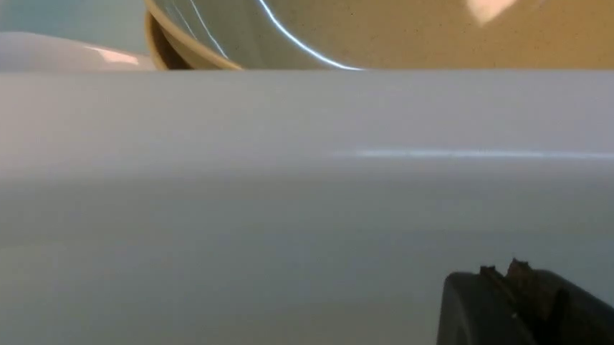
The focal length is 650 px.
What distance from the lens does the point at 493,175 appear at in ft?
0.451

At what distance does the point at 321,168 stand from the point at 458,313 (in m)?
0.039

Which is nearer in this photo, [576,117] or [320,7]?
[576,117]

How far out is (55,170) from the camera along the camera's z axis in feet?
0.408

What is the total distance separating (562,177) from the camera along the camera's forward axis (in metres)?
0.140

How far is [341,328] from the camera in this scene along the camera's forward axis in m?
0.188

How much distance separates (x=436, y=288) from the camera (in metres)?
0.173

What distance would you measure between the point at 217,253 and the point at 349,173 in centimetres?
4.0

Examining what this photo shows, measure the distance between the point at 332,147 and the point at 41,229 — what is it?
0.065 metres

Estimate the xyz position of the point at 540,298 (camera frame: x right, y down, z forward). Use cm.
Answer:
(3.7, 2.0, 10.7)

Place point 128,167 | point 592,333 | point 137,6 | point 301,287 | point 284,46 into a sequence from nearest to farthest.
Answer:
point 592,333 < point 128,167 < point 301,287 < point 284,46 < point 137,6

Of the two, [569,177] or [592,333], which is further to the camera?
[569,177]

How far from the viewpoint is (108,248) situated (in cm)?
14.5

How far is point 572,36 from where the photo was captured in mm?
300

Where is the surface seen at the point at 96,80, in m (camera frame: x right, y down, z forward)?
(-0.045, -0.020, 0.137)

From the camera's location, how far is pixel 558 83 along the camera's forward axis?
0.150m

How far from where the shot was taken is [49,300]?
0.531ft

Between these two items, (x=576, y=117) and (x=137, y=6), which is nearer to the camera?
(x=576, y=117)

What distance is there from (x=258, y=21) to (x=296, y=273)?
20.1 centimetres

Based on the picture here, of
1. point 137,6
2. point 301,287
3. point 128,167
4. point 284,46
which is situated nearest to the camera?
point 128,167

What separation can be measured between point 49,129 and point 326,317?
0.306 ft

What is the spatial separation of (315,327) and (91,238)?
0.073 meters

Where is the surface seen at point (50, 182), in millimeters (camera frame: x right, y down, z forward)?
(-51, 2, 126)
